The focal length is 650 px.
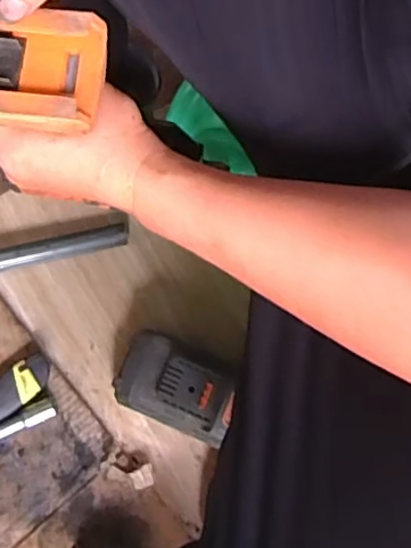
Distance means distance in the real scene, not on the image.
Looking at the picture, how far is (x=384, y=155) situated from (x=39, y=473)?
47.2 centimetres

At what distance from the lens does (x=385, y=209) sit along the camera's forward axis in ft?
1.07

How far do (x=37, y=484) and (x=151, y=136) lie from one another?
43.0 centimetres

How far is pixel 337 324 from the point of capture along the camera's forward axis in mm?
333

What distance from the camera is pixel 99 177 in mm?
350

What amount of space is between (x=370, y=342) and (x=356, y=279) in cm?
3.4

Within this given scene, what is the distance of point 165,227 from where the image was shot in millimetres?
357

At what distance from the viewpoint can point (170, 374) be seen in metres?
0.61

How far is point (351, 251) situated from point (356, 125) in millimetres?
91

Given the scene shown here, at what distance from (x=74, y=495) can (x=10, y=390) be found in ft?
0.39

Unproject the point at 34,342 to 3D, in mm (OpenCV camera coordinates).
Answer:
(-181, 71, 675)

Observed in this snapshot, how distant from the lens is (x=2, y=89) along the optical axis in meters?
0.32

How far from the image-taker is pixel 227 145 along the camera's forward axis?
0.52 meters

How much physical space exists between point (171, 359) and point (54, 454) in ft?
0.53

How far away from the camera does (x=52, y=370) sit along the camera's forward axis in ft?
2.20

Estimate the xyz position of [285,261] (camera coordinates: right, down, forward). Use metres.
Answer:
(0.039, -0.007, 0.330)

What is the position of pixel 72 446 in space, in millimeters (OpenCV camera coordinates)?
(-136, 171, 658)

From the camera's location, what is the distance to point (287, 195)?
338 millimetres
